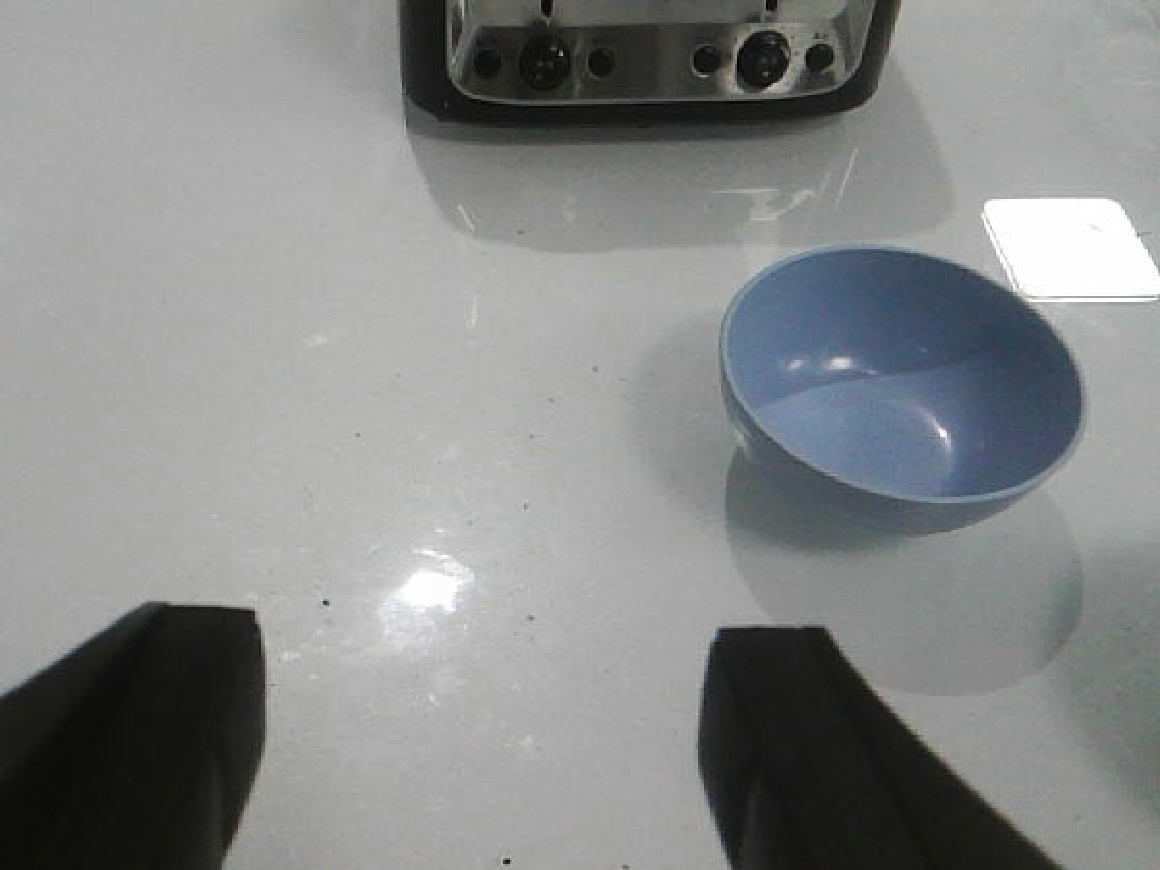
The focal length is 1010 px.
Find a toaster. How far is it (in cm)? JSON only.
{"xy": [481, 61], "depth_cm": 53.6}
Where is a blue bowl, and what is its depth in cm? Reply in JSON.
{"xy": [900, 392], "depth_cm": 44.2}
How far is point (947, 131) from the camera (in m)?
0.580
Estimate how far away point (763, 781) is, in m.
0.088
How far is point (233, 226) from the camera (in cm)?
52.8
